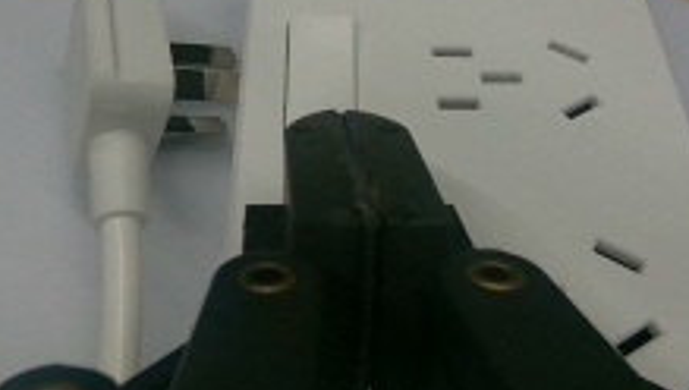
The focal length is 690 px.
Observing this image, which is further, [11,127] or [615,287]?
[11,127]

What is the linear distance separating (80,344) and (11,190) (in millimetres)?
40

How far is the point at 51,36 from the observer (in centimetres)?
16.7

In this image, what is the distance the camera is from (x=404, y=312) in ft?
0.25

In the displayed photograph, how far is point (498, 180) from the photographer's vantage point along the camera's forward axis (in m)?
0.12

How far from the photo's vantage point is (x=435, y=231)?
7.5cm

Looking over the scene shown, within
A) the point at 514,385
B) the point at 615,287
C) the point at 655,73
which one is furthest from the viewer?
the point at 655,73

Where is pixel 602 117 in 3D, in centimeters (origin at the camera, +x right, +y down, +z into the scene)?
(4.8, -1.5, 13.1)

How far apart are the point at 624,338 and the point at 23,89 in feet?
0.45

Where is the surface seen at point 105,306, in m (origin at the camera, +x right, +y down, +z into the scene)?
(-0.041, 0.019, 0.116)

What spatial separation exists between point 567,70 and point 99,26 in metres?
0.09

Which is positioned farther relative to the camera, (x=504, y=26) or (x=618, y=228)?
(x=504, y=26)

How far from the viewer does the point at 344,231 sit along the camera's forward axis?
0.07 m

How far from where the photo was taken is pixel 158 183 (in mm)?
149

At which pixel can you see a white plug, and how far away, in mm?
(121, 58), 122 mm

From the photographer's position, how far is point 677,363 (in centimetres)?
11.0

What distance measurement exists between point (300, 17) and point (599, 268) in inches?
2.88

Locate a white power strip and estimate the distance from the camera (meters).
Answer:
[495, 127], 0.129 meters

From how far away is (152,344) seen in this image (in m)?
0.13
